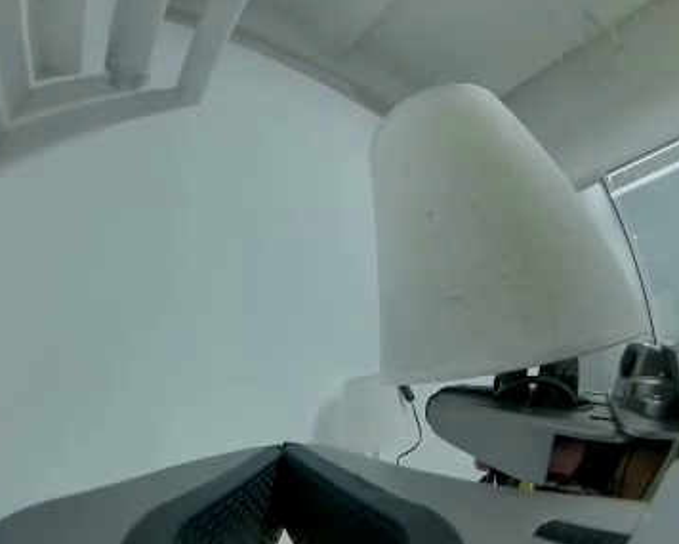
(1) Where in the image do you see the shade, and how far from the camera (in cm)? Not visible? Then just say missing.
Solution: [498, 268], 12.1cm
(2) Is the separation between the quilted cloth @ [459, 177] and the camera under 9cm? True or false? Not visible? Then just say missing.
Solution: missing
